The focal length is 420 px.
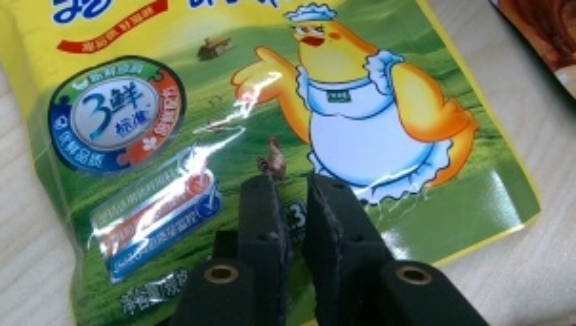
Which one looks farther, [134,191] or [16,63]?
[16,63]

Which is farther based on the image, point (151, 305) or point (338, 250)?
point (151, 305)

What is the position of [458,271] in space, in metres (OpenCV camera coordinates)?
(0.052, 0.033, 0.128)

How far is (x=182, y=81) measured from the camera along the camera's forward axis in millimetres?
123

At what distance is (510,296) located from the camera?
0.416 ft

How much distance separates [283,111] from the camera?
0.393 feet

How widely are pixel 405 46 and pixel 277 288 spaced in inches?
4.06

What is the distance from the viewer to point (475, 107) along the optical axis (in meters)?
0.140

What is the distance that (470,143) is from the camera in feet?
0.424

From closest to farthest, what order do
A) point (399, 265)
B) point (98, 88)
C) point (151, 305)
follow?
1. point (399, 265)
2. point (151, 305)
3. point (98, 88)

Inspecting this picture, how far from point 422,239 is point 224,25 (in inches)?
3.45

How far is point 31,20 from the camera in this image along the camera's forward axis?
0.137m

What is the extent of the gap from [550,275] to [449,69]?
72mm

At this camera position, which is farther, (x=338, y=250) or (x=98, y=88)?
(x=98, y=88)

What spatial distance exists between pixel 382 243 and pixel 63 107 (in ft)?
0.327

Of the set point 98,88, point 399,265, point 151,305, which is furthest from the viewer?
point 98,88

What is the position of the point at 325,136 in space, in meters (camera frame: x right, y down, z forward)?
(0.010, -0.007, 0.119)

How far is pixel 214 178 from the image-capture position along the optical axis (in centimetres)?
11.0

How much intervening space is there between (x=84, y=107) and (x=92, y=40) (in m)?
0.028

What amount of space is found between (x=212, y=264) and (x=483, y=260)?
96mm

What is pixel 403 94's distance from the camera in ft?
0.428

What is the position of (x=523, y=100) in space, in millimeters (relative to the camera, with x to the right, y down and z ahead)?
(84, -22, 156)

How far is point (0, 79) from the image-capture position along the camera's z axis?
14.5 cm
